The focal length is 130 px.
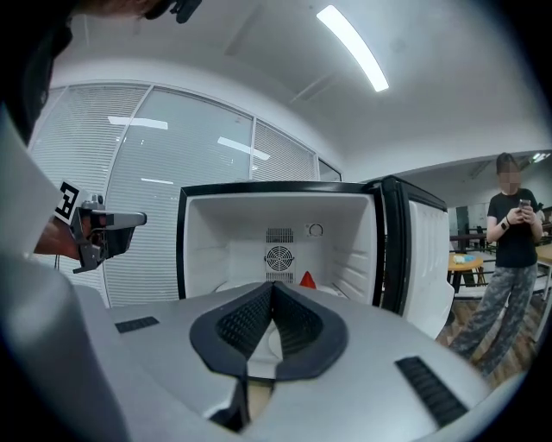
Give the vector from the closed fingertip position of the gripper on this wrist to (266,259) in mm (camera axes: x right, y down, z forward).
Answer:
(-26, 75, 313)

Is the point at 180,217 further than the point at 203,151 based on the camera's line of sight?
No

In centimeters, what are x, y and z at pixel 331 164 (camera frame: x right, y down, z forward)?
(100.8, -101.7, 215.7)

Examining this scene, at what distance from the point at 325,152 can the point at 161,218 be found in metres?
2.45

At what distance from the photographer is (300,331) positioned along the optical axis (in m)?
0.07

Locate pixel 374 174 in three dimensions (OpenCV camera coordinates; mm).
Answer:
(1841, -853, 2023)

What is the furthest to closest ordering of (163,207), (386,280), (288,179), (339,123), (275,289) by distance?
(339,123)
(288,179)
(163,207)
(386,280)
(275,289)

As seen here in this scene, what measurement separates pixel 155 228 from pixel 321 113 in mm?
3102

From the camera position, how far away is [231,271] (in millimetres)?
425

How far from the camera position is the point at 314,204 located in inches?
10.46

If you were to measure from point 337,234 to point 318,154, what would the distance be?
197.7 cm

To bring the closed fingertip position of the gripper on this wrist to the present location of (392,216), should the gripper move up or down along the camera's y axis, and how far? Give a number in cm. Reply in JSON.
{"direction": "up", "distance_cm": 6.0}

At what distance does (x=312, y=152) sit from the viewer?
183.0 cm

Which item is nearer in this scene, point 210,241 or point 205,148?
point 210,241

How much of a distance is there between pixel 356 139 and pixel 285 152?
6.359 feet

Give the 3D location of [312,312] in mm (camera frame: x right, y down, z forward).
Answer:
(20, 51, 63)

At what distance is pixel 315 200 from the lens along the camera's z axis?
0.24 metres

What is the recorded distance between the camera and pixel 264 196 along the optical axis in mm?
229

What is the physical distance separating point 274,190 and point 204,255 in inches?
9.08

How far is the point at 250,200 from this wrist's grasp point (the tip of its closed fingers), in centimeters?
17.4

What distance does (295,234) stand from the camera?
42.4cm

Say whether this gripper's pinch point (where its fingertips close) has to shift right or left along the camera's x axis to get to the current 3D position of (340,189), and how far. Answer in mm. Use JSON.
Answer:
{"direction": "right", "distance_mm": 125}

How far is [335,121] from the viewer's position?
2.27m

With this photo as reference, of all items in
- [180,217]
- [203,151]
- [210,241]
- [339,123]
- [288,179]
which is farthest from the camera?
[339,123]

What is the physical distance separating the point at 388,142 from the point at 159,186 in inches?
129.01

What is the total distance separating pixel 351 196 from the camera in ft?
0.72

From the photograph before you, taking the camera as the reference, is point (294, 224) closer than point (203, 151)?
Yes
